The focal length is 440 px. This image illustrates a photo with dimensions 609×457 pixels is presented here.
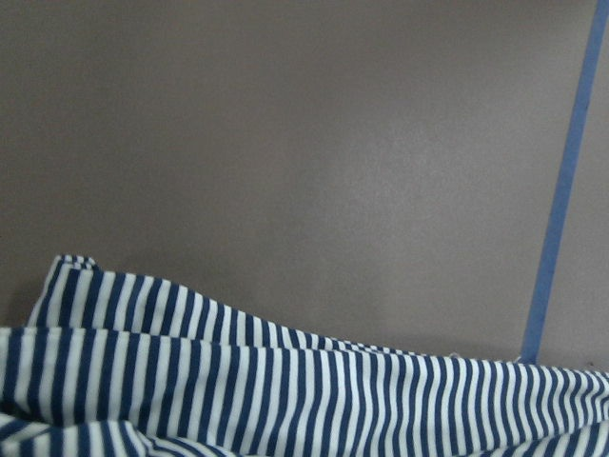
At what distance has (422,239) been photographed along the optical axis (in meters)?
0.20

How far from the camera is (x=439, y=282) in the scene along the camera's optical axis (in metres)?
0.20

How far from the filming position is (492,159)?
0.22m

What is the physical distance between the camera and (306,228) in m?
0.19

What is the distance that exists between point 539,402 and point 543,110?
0.15m

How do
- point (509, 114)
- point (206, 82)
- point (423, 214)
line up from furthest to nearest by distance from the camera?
point (509, 114) > point (423, 214) > point (206, 82)

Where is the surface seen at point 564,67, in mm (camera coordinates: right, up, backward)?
(147, 93, -250)

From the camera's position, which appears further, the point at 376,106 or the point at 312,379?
the point at 376,106

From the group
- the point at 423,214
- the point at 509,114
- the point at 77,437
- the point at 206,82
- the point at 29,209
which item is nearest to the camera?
the point at 77,437

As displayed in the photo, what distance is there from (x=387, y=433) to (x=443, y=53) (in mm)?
181

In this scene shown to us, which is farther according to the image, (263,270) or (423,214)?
(423,214)

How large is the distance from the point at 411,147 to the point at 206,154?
96 millimetres

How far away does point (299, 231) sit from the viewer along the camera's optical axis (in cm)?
18.6

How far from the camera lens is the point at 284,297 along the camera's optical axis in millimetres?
179

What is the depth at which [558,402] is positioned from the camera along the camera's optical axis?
19.8 cm

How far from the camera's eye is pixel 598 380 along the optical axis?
0.669 feet

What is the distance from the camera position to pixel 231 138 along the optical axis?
0.18 meters

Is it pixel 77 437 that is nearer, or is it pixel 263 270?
pixel 77 437

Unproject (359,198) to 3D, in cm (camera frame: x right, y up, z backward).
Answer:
(2.4, 1.5, -19.7)

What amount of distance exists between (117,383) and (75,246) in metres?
0.06

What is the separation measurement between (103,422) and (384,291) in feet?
0.39

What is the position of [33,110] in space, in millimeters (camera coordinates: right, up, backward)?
(-101, 45, -164)

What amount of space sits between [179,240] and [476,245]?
137 mm
